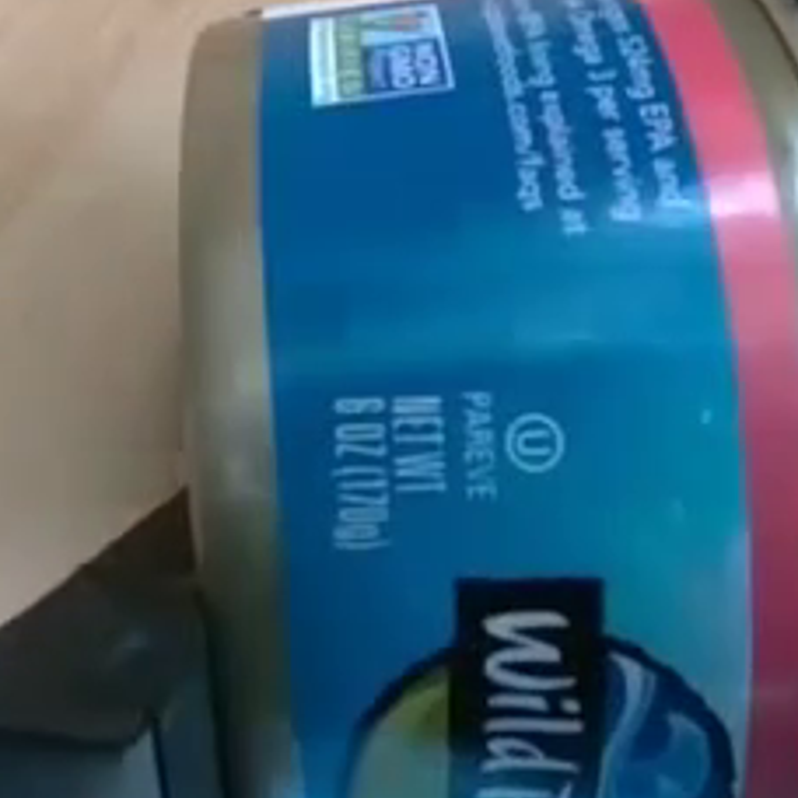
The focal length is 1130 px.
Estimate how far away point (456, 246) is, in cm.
7.0
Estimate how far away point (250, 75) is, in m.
0.08
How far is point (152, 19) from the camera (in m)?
0.13
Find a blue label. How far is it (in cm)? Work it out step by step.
Position in the image: (516, 537)
Edges: (279, 446), (737, 434)
Apparent size = √((737 - 279)² + (446 - 434)²) = 458 px
Physical size ≈ 2.7 cm
Distance from the camera = focal length × physical size / apparent size = 1130 × 2.7 / 458 = 6.7 cm
